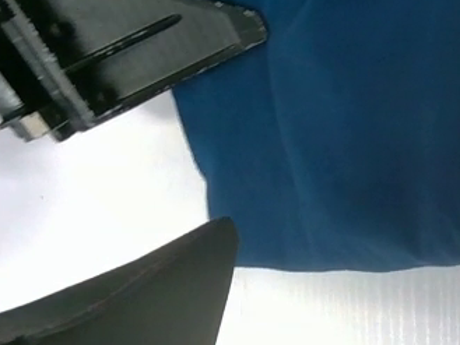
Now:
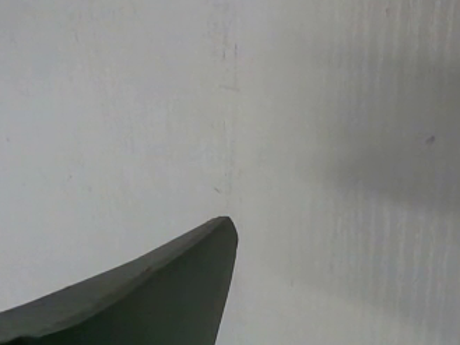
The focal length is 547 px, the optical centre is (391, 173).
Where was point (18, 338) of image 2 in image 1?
on the gripper
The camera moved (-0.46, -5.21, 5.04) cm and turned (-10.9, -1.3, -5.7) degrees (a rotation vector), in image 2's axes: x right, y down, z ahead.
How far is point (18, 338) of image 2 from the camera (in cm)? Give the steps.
In image 1: it moves with the camera, so can't triangulate
Depth ~ 6.8 cm
